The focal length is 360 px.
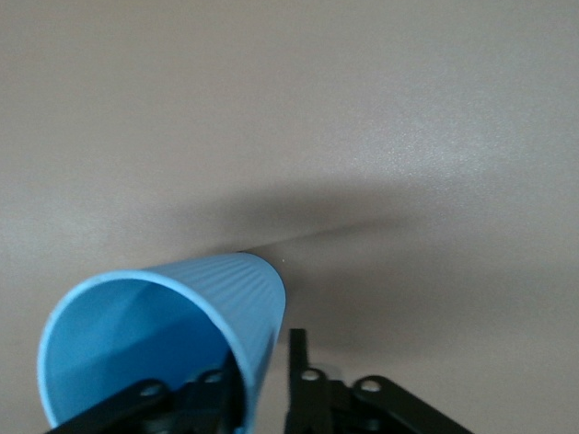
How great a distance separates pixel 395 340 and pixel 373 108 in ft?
0.45

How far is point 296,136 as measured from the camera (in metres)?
0.21

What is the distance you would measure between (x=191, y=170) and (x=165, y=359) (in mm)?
114

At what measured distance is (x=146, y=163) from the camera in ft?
0.78

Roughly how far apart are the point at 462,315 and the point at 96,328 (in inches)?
7.37

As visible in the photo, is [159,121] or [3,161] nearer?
[159,121]

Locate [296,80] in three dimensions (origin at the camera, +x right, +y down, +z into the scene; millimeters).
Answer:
(4, -80, 210)

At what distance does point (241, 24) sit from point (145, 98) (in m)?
0.08

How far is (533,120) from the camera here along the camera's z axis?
18.3cm

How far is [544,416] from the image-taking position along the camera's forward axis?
0.639 ft

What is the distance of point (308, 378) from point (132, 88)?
8.36 inches

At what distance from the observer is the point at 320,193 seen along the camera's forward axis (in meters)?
0.21

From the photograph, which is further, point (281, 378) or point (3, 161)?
point (3, 161)

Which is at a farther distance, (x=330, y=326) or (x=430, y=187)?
(x=330, y=326)

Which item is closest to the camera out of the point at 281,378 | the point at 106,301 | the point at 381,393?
the point at 381,393

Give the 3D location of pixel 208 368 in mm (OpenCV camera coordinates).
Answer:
(-28, 52, 122)

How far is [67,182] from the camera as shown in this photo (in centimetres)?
25.3

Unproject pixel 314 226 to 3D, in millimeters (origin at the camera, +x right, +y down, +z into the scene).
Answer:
(15, 6, 216)

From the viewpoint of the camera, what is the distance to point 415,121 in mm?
197

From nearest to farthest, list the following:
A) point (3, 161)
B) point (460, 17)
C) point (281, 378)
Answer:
point (460, 17)
point (281, 378)
point (3, 161)

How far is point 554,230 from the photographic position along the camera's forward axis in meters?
0.18

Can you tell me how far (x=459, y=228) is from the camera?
0.644 feet

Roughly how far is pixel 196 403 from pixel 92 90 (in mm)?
224
